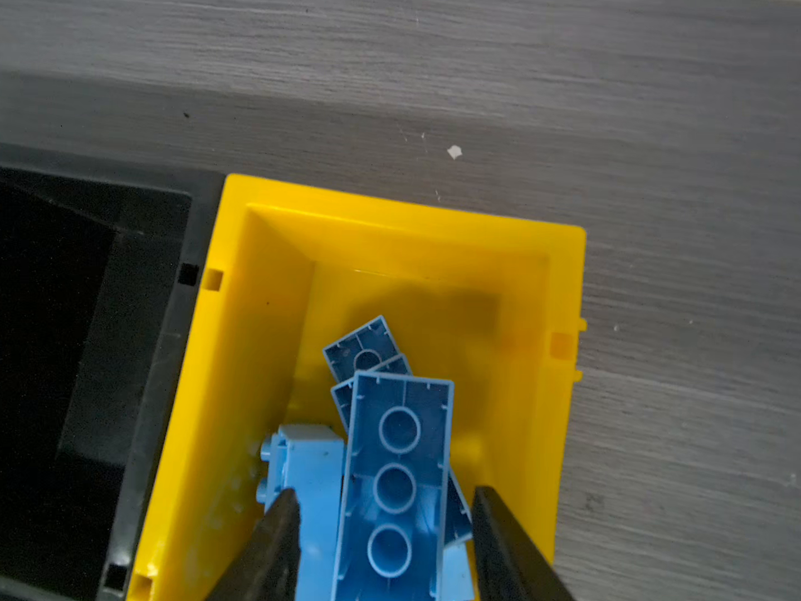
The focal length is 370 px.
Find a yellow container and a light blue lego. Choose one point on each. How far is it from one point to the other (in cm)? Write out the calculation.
Yellow container: pixel (262, 379), depth ≈ 15.4 cm
Light blue lego: pixel (387, 565), depth ≈ 10.8 cm
Difference across the image ≈ 6.6 cm
Depth difference = 15.4 - 10.8 = 4.6 cm
Distance = √(difference across the image² + depth difference²) = √(6.6² + 4.6²) = 8.0 cm
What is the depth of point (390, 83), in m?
0.224
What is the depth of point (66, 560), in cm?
16.5
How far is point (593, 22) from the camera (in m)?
0.220
